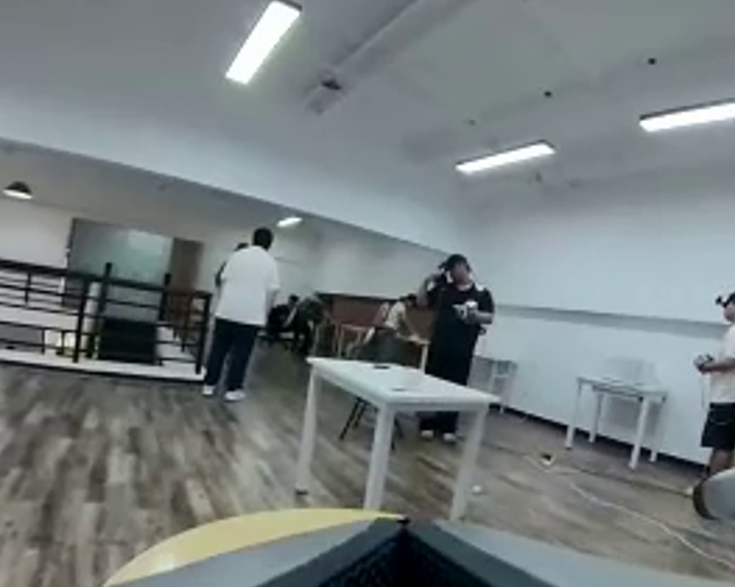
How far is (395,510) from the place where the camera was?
2.142 m

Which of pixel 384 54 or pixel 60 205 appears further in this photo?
pixel 60 205

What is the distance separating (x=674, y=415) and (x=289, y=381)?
4.501 meters

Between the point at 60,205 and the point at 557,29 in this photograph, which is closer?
the point at 557,29

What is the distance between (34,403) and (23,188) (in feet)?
13.232

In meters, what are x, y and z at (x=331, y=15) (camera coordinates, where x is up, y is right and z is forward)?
(2.452, -0.346, 3.405)

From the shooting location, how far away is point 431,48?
11.677 feet

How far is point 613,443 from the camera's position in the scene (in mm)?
4143

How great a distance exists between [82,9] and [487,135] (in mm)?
4566

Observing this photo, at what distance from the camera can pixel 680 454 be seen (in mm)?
3470

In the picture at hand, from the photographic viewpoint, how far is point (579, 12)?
2664mm

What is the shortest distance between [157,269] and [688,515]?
6.417 metres

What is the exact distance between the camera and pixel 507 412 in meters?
5.339

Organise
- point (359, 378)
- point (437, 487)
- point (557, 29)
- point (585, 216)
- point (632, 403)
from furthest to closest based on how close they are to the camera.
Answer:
point (585, 216) → point (632, 403) → point (557, 29) → point (437, 487) → point (359, 378)

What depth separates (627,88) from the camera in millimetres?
3229

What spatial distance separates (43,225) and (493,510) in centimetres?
654.2

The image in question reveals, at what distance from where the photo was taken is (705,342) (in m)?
3.498

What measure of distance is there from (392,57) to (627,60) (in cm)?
206.5

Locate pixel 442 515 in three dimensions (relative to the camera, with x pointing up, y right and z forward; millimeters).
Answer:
(-1231, 407, 2135)

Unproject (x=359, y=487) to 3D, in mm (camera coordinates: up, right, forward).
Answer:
(-1165, -61, 2390)

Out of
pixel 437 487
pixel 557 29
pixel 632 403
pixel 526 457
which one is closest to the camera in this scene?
pixel 437 487

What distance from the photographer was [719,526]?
201.6 cm

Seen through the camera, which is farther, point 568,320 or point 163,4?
point 568,320
